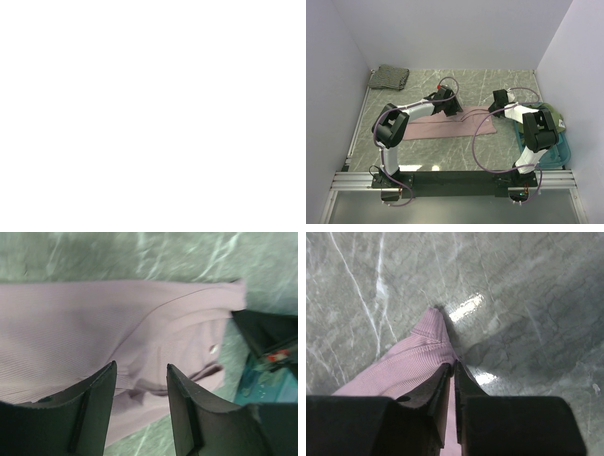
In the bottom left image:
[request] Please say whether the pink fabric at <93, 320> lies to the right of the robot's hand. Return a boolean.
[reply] false
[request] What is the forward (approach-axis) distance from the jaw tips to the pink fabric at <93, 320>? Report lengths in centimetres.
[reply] 3.7 centimeters
